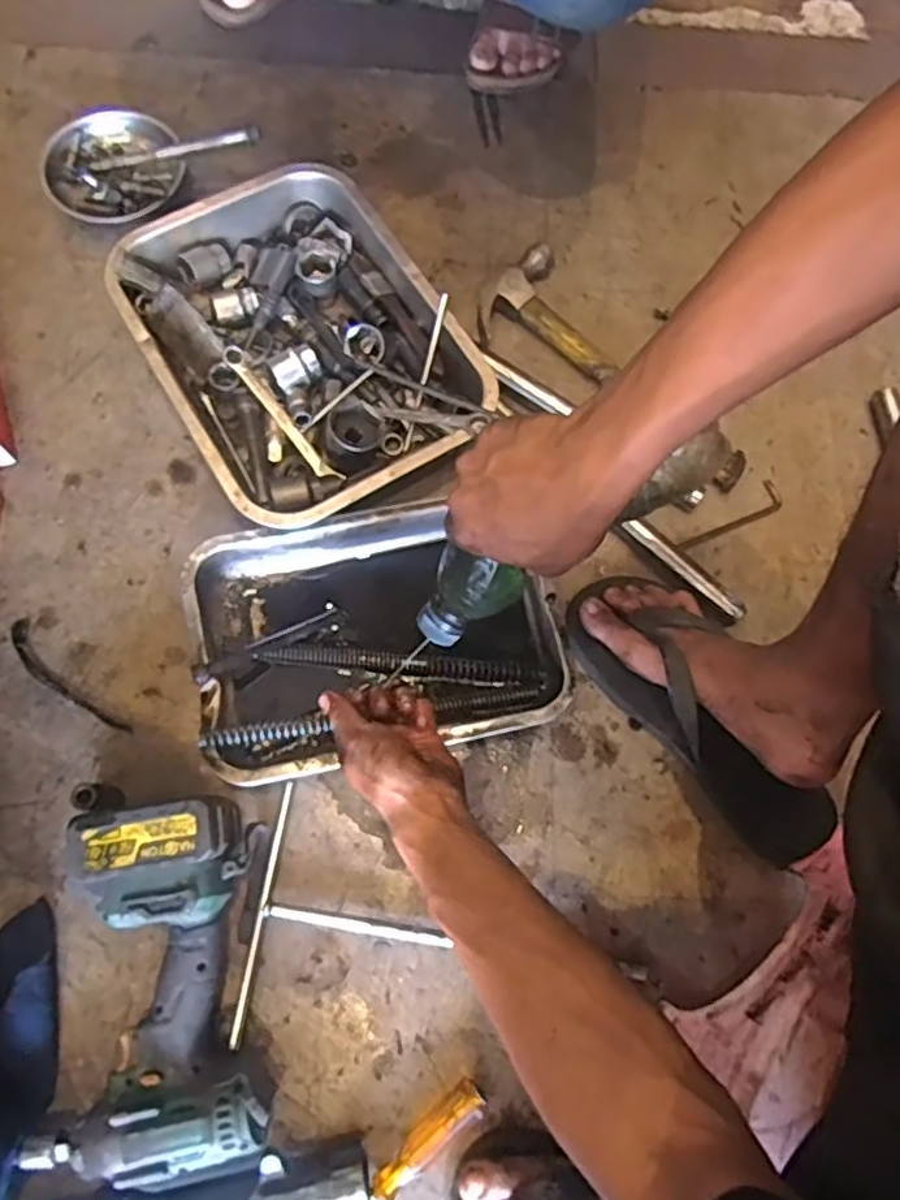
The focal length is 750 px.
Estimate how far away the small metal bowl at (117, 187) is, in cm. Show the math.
Edges: (40, 169), (186, 169)
True span parallel to the image plane ≈ 15.7 cm
Span in pixels = 186 - 40 = 146 px
Depth = focal length × true span / span in pixels = 750 × 15.7 / 146 = 80.7 cm
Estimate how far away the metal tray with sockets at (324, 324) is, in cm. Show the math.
Edges: (203, 198), (379, 492)
True span parallel to the image plane ≈ 32.8 cm
Span in pixels = √((379 - 203)² + (492 - 198)²) = 343 px
Depth = focal length × true span / span in pixels = 750 × 32.8 / 343 = 71.7 cm
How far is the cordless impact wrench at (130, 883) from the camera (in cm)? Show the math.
Edges: (203, 797), (142, 1199)
True span parallel to the image plane ≈ 29.3 cm
Span in pixels = √((203 - 142)² + (1199 - 797)²) = 407 px
Depth = focal length × true span / span in pixels = 750 × 29.3 / 407 = 54.0 cm
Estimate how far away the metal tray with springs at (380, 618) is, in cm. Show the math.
Edges: (194, 669), (553, 611)
True span parallel to the image plane ≈ 30.9 cm
Span in pixels = √((553 - 194)² + (669 - 611)²) = 364 px
Depth = focal length × true span / span in pixels = 750 × 30.9 / 364 = 63.7 cm
